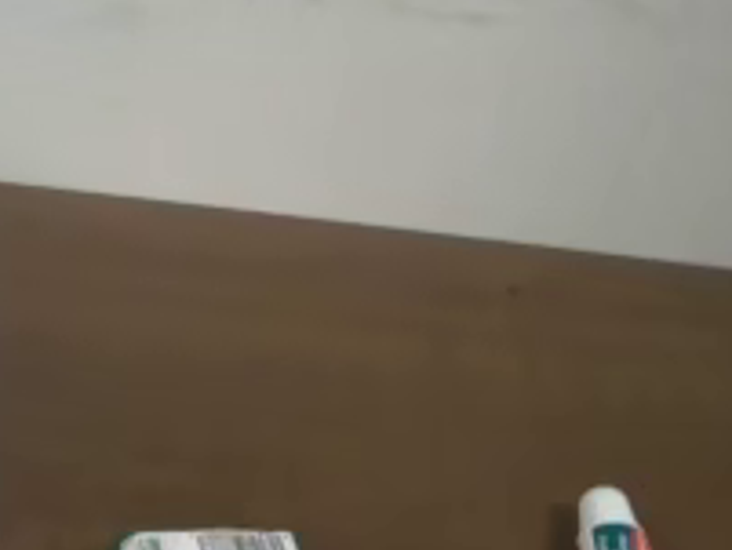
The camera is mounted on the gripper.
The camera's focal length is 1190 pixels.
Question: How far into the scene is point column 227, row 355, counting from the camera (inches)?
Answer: Approximately 19.5 in

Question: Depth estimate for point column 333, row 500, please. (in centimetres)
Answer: Approximately 41.6 cm

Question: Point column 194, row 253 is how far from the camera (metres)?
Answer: Approximately 0.580 m

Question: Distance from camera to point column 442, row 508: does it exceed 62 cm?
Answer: No

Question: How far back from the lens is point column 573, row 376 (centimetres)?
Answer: Approximately 52.6 cm

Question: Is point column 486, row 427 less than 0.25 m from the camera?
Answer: No

